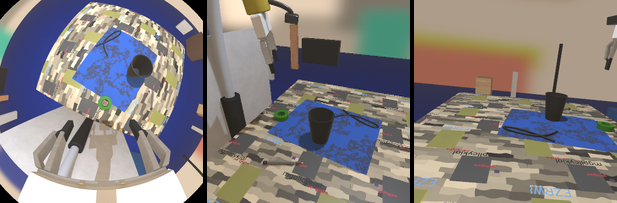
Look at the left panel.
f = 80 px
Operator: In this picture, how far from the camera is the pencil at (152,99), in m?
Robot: around 0.339 m
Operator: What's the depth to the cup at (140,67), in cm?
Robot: around 30.4 cm
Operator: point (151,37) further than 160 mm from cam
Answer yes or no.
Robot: yes
